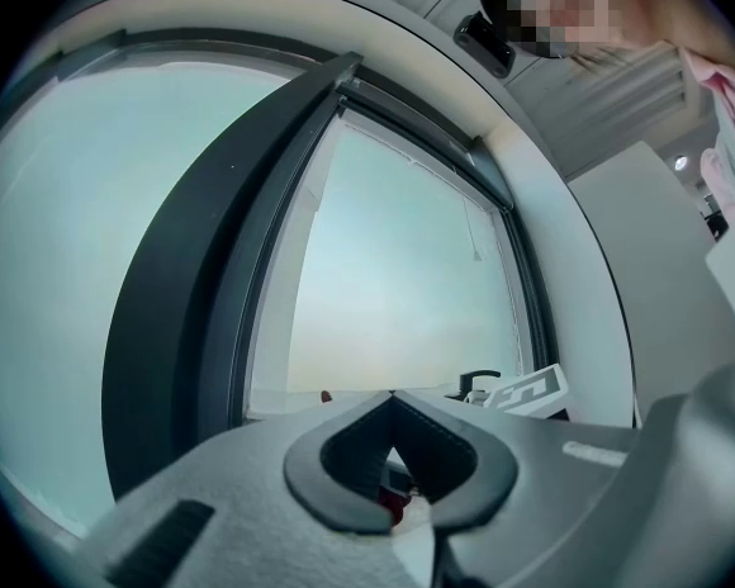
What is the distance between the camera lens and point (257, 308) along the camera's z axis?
215 millimetres

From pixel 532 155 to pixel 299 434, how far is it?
1278mm

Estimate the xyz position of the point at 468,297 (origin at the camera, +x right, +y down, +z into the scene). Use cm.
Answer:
(27.3, 0.7, 47.9)

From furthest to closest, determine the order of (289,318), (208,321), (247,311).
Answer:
(289,318) > (247,311) > (208,321)

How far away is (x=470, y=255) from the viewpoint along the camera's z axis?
21.73 inches

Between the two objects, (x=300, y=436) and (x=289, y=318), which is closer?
(x=300, y=436)

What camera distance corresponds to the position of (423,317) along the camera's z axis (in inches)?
15.16

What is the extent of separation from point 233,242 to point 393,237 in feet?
1.04

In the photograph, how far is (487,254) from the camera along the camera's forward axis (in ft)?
2.02

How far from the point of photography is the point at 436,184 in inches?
23.66

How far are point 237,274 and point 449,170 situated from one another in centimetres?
71.1

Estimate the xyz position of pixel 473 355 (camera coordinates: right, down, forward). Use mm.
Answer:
(262, 154, 421)

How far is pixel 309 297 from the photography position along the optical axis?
11.72 inches

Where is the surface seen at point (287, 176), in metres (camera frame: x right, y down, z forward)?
(-0.117, -0.168, 0.245)

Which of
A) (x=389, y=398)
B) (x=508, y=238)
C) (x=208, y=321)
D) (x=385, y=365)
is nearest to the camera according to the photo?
(x=389, y=398)

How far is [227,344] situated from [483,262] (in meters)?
0.69

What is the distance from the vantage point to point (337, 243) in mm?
350

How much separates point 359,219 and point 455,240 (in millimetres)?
319

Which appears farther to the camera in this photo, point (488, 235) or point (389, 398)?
point (488, 235)

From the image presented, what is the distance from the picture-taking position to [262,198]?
22.0cm

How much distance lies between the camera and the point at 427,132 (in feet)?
1.63

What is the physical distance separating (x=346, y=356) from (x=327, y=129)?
22.38 inches

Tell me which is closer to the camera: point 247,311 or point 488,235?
point 247,311
